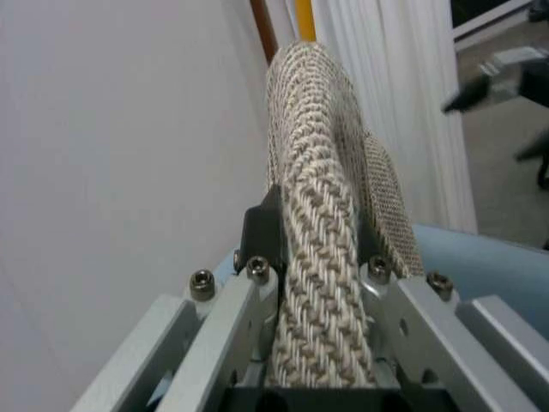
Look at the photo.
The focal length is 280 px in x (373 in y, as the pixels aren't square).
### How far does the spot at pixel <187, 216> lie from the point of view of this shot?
73.9cm

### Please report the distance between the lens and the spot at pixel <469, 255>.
62.7cm

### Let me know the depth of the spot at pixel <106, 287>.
56.5cm

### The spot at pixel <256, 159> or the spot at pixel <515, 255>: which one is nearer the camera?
the spot at pixel <515, 255>

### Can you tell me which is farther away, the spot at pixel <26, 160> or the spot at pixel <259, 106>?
the spot at pixel <259, 106>

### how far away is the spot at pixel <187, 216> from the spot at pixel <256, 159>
34.6cm

